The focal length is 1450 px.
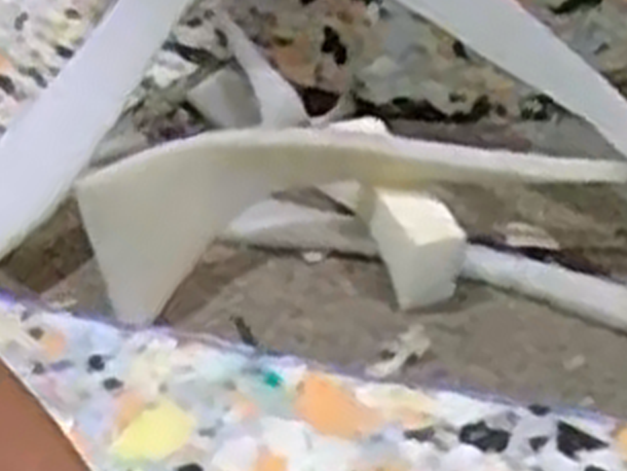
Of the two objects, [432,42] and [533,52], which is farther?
[432,42]

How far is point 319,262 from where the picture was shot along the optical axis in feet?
2.473

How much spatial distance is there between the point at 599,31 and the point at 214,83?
229 millimetres

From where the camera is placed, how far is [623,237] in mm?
792

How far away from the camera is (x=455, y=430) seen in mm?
511

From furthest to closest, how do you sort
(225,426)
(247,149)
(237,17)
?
(237,17) > (247,149) > (225,426)

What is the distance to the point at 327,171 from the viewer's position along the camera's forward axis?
2.437 feet

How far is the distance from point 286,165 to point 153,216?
8.4 centimetres

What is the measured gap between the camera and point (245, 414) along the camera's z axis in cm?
50.6

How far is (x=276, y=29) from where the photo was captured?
81.7cm

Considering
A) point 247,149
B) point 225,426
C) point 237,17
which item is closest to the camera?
point 225,426

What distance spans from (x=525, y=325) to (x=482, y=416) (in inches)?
8.65

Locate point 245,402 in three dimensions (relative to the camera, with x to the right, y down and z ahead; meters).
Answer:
(-0.024, 0.059, 0.512)

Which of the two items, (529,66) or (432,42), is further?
(432,42)

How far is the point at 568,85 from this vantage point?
740mm

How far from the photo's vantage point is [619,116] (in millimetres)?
728

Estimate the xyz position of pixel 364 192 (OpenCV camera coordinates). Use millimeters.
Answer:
(26, -22, 742)

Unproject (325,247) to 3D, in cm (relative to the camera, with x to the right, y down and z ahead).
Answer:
(0.6, 0.6, 75.7)

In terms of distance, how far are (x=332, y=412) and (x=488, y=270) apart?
0.853ft

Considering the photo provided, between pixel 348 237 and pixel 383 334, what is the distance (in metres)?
0.061

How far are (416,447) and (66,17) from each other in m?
0.408

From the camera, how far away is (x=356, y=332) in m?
0.716

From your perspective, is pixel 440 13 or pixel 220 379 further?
pixel 440 13
